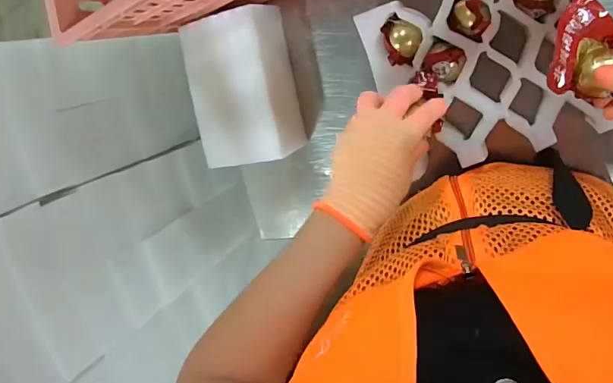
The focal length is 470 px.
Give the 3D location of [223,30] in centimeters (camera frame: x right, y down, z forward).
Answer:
(-10.2, -19.1, 53.0)

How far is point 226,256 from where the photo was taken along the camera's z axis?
0.91 meters

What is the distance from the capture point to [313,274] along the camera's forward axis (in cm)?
41.0

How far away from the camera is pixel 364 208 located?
40.1 cm

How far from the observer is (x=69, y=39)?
0.41 m

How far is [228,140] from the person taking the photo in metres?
0.58

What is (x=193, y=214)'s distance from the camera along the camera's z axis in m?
0.85

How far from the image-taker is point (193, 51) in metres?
0.55

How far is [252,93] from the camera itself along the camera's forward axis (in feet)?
1.79

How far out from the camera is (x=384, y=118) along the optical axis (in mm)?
413
